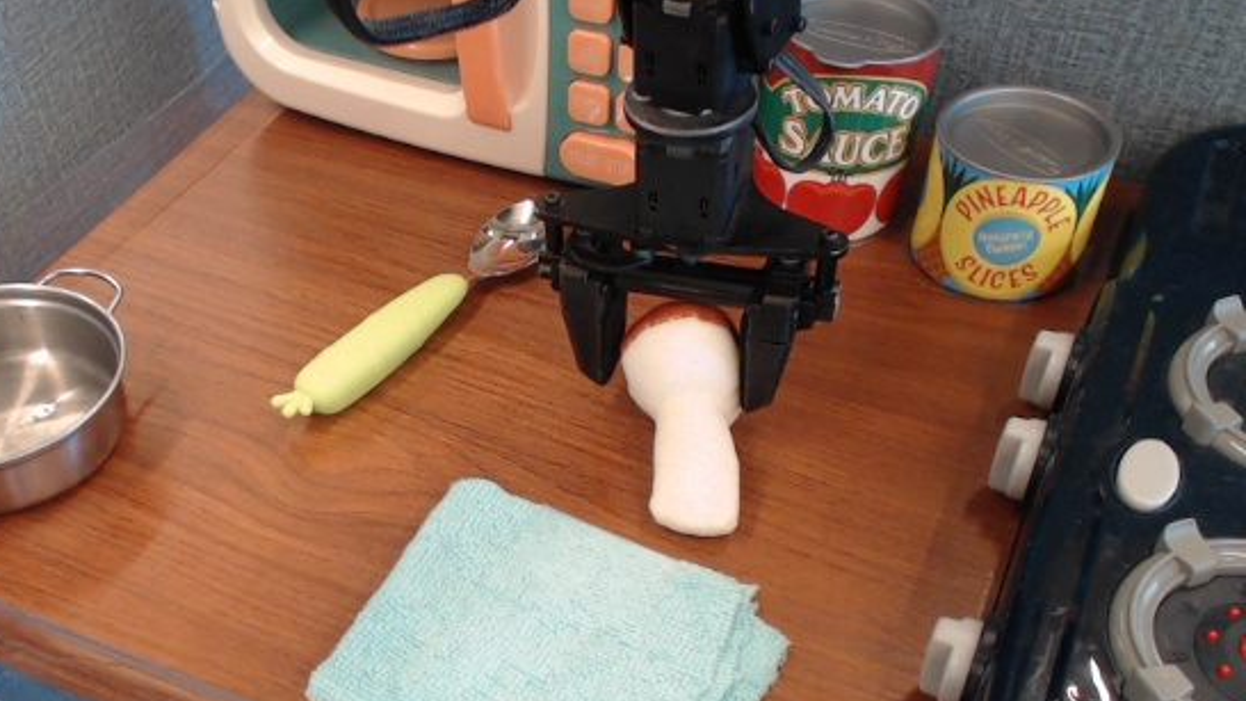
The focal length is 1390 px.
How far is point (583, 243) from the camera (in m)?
0.460
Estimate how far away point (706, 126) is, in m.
0.403
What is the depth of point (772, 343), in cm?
45.1
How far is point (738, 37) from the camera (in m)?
0.391
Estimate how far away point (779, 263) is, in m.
0.447
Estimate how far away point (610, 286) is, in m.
0.464
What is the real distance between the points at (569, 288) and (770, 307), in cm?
6.8
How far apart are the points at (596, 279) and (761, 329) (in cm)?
5.6
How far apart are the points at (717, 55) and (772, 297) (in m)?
0.084
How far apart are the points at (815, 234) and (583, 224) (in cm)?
7.4
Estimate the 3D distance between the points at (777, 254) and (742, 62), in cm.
6.2
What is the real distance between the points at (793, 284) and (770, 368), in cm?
3.1
